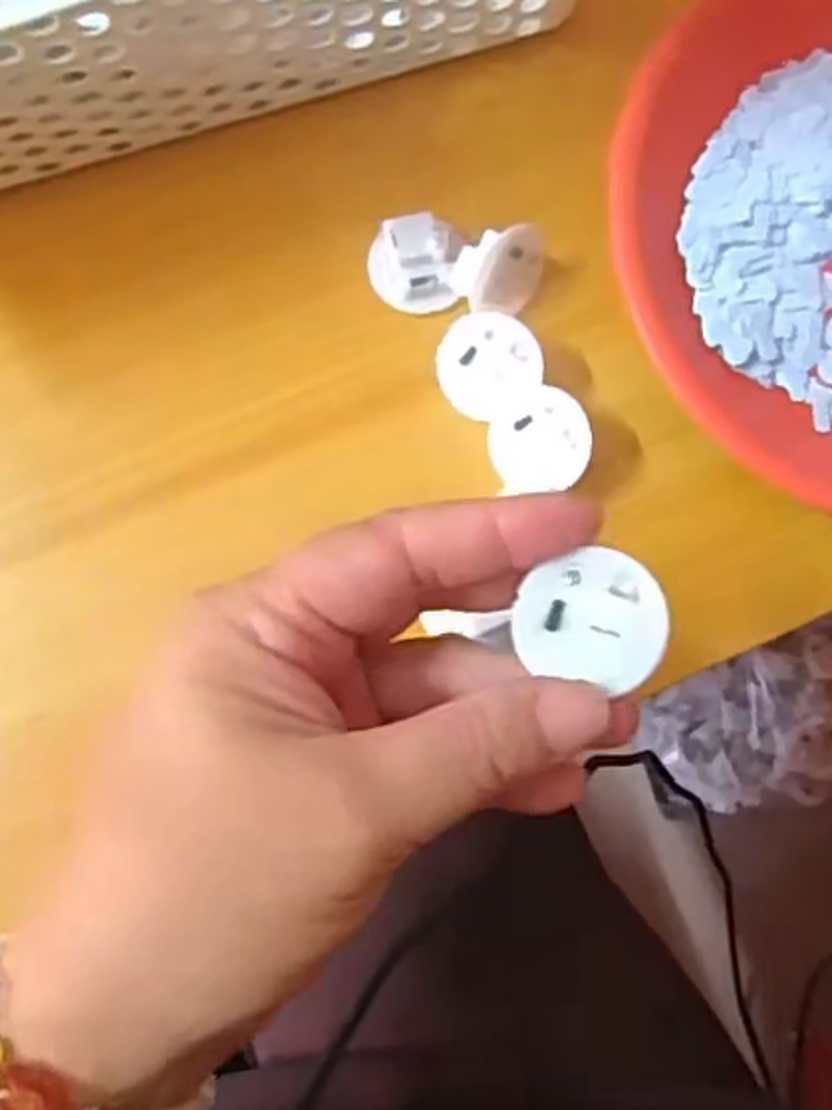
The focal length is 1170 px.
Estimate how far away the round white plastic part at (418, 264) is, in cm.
37.1
